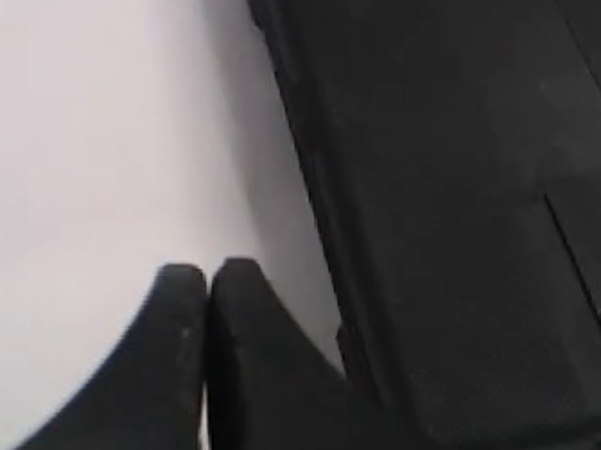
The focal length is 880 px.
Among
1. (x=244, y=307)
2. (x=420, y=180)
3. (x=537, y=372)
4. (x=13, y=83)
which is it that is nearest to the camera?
(x=244, y=307)

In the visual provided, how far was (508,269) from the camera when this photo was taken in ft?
1.050

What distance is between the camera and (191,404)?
0.269 feet

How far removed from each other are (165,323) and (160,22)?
349mm

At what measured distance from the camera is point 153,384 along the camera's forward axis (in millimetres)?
84

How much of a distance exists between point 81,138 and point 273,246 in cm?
10.3

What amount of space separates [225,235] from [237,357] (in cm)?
29.3

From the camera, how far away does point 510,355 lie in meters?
0.309

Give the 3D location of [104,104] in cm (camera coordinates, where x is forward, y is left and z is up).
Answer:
(40.6, 9.2, 5.6)

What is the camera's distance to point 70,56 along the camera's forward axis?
41.5 centimetres

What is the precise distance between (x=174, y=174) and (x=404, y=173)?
112mm

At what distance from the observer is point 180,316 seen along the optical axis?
9.9 cm

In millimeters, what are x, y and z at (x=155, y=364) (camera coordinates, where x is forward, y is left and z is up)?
(88, 14, -14)

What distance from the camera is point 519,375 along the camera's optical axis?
30.6 cm

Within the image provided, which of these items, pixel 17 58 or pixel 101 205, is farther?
pixel 17 58

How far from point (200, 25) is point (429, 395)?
0.699ft

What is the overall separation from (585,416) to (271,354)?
0.771ft

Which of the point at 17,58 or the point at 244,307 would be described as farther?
the point at 17,58

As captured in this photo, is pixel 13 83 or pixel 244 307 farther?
pixel 13 83

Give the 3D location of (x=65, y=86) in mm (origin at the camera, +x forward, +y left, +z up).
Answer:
(409, 112, 65)

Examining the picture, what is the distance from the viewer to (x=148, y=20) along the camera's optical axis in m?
0.424

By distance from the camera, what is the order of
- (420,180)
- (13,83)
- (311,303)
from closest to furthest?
(420,180)
(311,303)
(13,83)

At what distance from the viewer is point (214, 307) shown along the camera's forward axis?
10.2 cm
